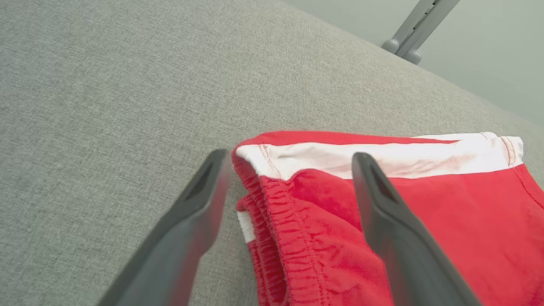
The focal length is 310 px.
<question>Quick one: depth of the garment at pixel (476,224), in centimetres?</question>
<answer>23.1 centimetres</answer>
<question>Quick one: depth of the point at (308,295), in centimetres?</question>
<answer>13.4 centimetres</answer>
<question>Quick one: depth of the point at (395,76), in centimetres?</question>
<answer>36.5 centimetres</answer>
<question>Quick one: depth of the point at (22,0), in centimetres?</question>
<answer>23.6 centimetres</answer>
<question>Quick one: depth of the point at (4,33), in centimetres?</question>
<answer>21.3 centimetres</answer>
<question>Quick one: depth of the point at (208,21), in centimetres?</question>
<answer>29.4 centimetres</answer>
